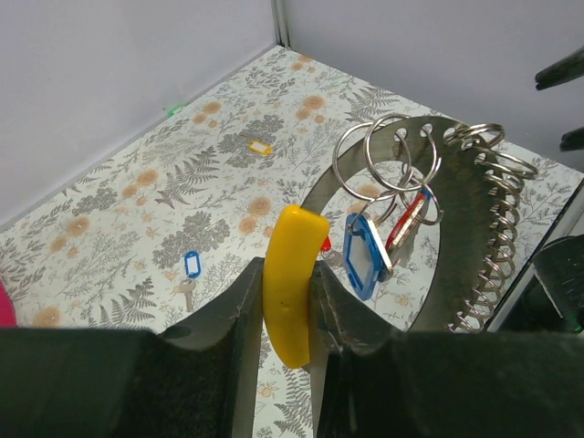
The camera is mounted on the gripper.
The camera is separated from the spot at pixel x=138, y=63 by 69 cm.
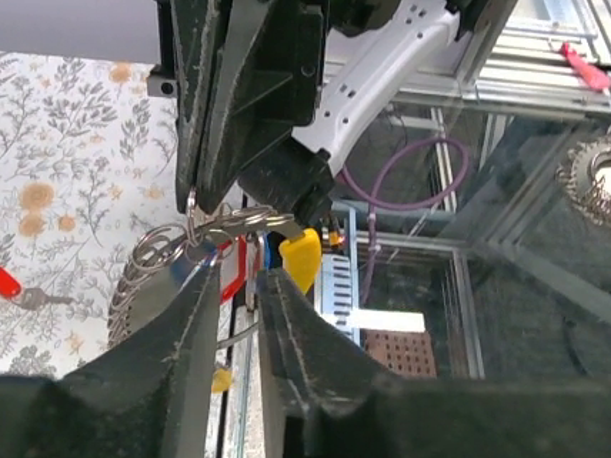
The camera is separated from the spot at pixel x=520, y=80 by 85 cm.
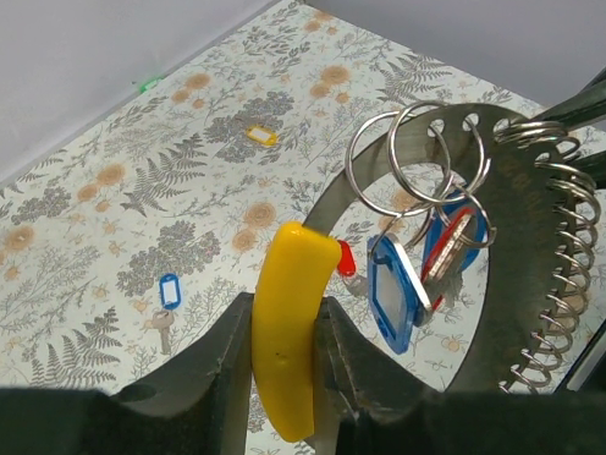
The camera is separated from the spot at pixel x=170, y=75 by 79 cm.
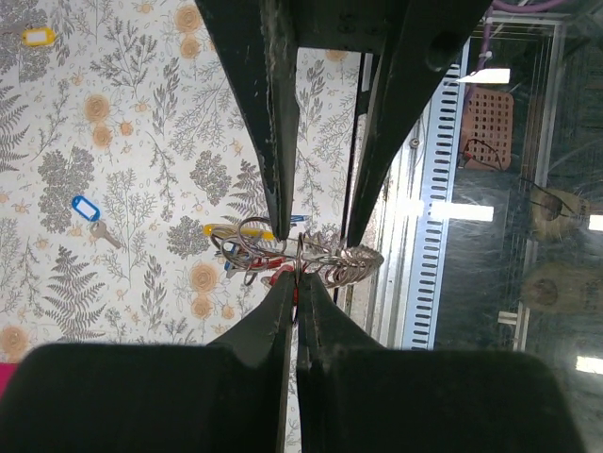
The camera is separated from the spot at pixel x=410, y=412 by 3 cm.
